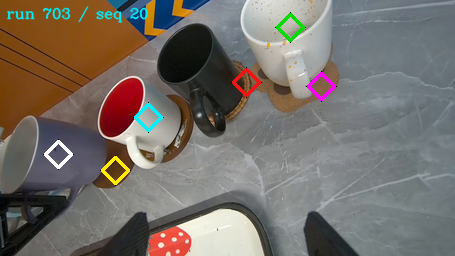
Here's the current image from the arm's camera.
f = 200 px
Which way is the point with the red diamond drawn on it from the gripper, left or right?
The point with the red diamond drawn on it lies to the gripper's right.

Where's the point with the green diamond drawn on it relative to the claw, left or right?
With respect to the fingers, the point with the green diamond drawn on it is located on the right.

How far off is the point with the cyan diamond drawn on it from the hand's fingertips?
Right now, the point with the cyan diamond drawn on it is 19.4 centimetres from the gripper tips.

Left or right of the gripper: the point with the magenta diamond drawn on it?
Relative to the end effector, the point with the magenta diamond drawn on it falls on the right.

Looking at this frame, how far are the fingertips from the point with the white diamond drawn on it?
Straight-line range from the fingertips to the point with the white diamond drawn on it: 26.0 centimetres.

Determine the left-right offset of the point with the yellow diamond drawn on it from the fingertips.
The lateral offset of the point with the yellow diamond drawn on it from the gripper fingertips is 18.9 centimetres left.

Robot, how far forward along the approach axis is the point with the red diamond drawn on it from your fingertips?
The remaining forward travel before the fingers are even with the point with the red diamond drawn on it is 22.5 centimetres.

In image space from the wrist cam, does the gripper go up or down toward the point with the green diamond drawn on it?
The gripper, to aim squarely at the point with the green diamond drawn on it, must move in the image up.

